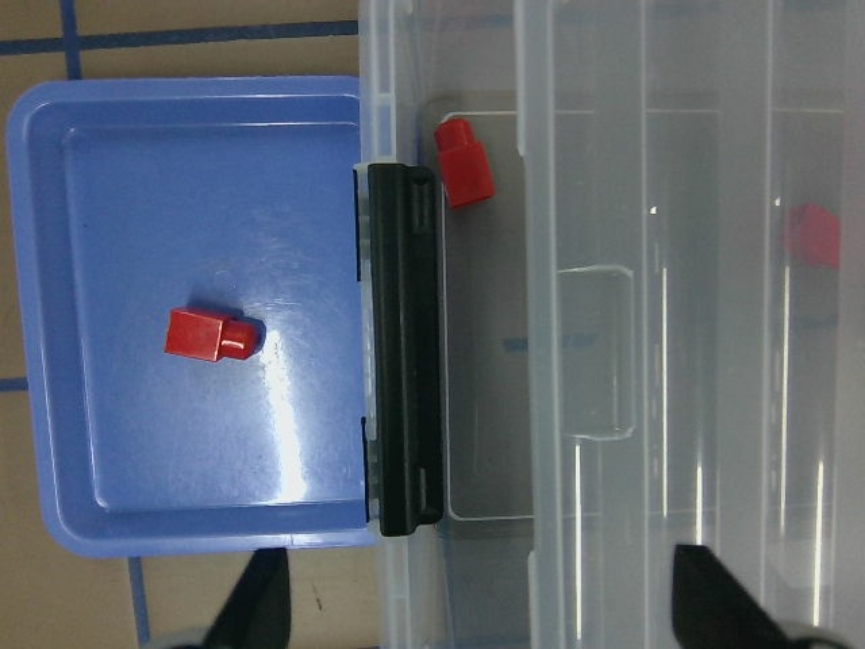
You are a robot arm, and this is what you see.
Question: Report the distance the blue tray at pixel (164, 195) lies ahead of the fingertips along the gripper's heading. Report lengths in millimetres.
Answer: 307 mm

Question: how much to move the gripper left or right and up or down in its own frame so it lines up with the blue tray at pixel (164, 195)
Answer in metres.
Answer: left 0.210 m, up 0.121 m

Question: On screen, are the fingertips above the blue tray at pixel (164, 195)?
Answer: no

